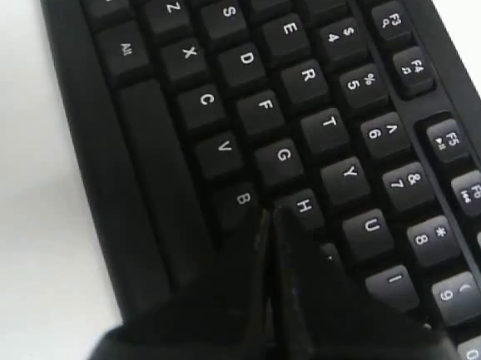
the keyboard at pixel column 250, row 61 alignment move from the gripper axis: left 0.007 meters / up 0.049 meters
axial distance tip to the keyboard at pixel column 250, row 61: 0.051 meters
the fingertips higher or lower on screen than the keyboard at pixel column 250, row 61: lower
